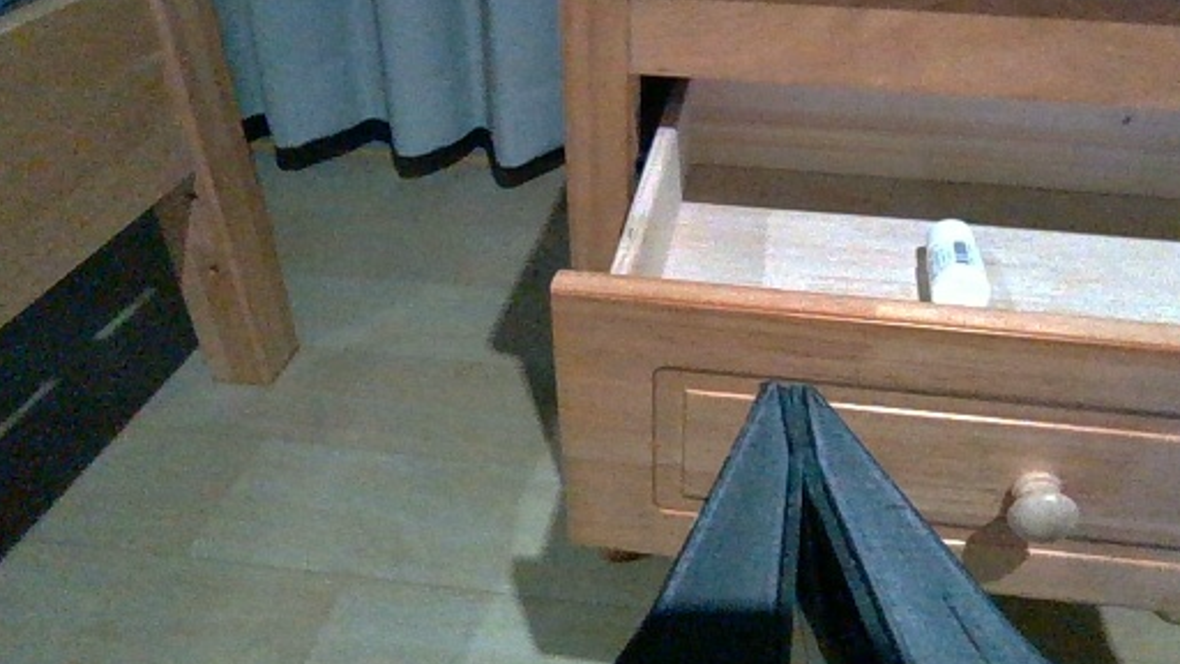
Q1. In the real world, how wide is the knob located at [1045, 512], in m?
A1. About 0.023 meters.

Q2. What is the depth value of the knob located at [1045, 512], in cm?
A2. About 32.8 centimeters.

